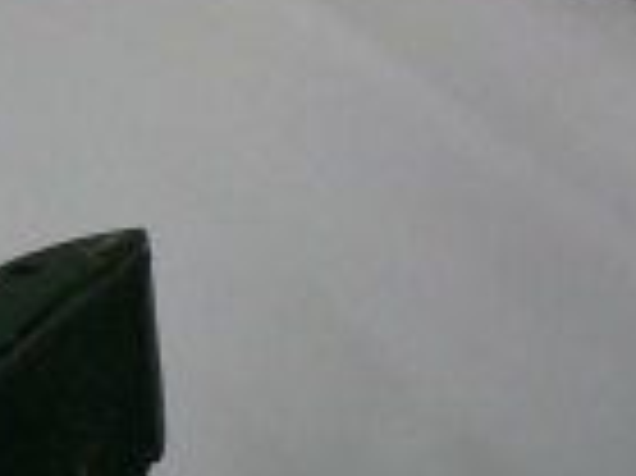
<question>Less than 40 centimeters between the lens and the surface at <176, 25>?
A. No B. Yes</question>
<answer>B</answer>
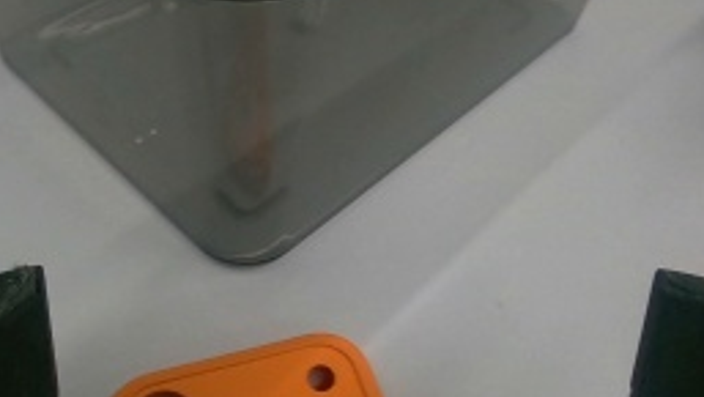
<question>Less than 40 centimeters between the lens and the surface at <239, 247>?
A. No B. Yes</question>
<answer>B</answer>
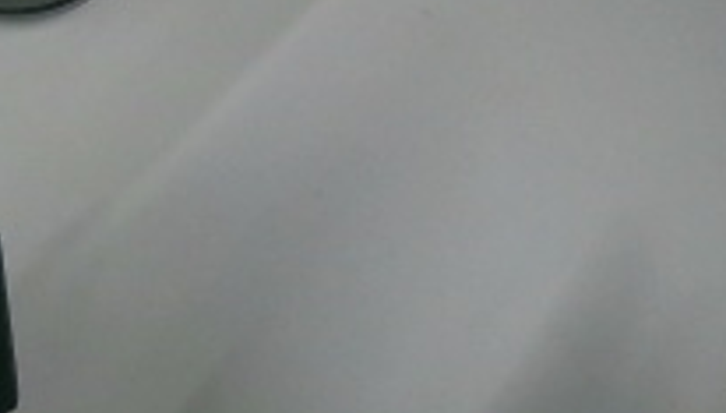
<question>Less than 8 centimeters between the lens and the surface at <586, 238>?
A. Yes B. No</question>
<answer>B</answer>
